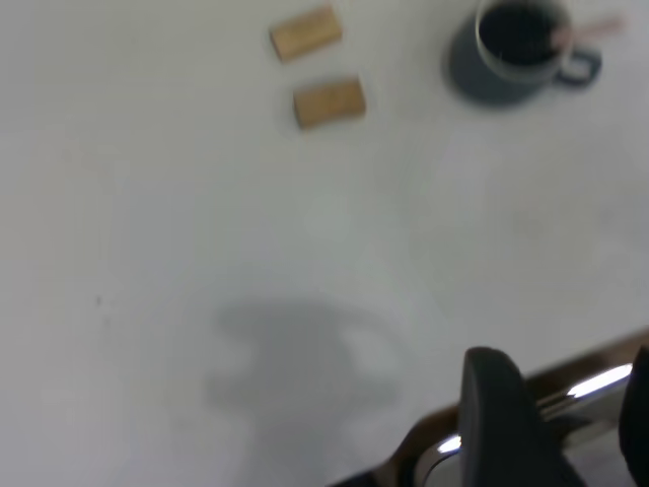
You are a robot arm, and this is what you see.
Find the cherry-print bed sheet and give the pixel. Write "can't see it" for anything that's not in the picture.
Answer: can't see it
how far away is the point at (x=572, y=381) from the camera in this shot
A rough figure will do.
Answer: About 58 centimetres
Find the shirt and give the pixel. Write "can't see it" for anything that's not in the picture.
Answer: can't see it
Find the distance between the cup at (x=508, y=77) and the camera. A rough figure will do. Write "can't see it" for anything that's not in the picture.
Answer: About 52 centimetres
